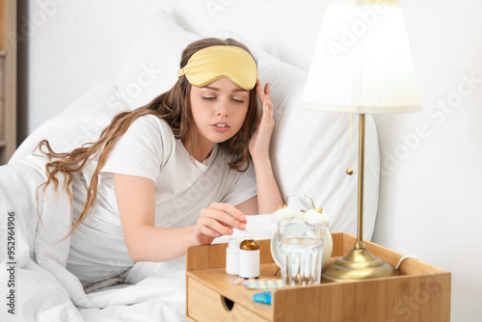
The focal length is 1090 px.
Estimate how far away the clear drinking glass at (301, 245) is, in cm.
197.3
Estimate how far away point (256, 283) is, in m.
2.025
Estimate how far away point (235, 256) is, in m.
2.115
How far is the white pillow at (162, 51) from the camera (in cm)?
315.1
